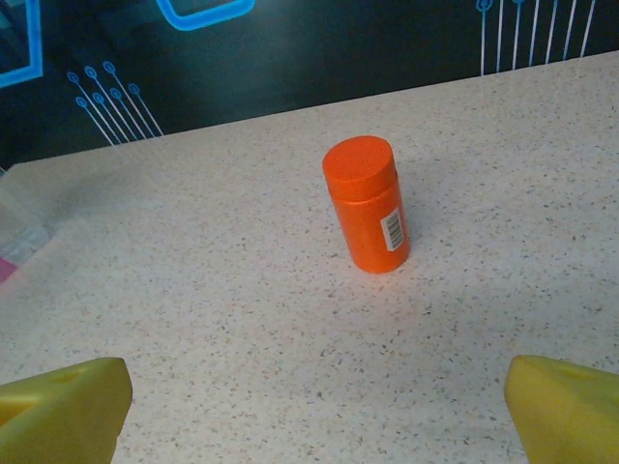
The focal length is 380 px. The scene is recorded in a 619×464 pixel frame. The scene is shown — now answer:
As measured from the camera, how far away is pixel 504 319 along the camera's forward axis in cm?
27.0

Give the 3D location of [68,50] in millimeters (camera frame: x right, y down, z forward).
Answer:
(-361, -276, 558)

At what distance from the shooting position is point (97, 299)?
0.41 m

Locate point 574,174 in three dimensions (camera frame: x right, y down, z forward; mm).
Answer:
(237, -55, 338)

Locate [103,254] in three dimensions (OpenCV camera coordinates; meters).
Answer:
(-0.256, 0.023, 0.465)

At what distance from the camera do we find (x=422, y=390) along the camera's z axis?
255 millimetres

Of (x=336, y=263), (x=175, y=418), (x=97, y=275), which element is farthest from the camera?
(x=97, y=275)

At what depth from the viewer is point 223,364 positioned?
31.2 centimetres

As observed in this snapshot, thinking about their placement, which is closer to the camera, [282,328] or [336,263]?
[282,328]

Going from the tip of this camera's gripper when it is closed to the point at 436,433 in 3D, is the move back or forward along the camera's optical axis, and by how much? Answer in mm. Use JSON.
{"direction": "forward", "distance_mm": 142}

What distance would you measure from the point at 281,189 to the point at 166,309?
0.598 feet

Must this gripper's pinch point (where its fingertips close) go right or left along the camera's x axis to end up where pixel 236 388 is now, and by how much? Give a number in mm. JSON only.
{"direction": "left", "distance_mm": 60}

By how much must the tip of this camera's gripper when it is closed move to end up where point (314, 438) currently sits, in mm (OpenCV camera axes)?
(1, 102, 161)

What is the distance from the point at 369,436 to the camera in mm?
245

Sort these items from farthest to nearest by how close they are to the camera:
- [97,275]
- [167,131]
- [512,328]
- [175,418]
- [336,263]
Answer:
[167,131]
[97,275]
[336,263]
[175,418]
[512,328]

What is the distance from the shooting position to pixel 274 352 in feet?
1.01

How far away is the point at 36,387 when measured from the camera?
0.07 metres

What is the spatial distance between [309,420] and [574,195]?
0.29 meters

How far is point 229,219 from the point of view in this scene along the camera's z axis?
438 millimetres

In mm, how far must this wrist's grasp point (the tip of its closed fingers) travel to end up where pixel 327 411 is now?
192

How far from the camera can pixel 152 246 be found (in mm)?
447

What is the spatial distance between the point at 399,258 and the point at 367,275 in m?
0.03

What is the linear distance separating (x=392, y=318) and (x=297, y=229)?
0.14m

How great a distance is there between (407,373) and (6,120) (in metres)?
0.81

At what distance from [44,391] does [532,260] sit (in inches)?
12.44

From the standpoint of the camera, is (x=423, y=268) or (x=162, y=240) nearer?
(x=423, y=268)
